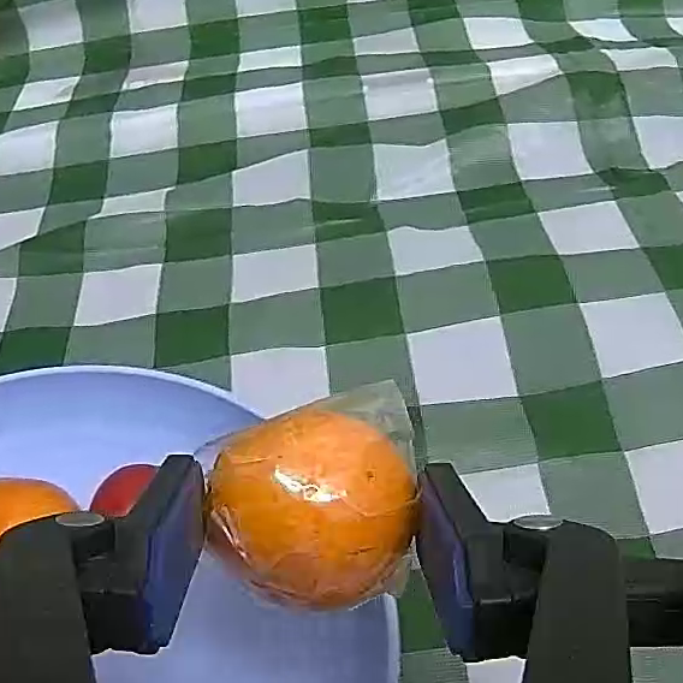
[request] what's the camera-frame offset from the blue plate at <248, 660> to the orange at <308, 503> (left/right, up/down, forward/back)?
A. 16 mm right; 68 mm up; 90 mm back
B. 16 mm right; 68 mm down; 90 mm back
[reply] A
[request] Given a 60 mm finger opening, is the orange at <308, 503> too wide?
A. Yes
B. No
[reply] B
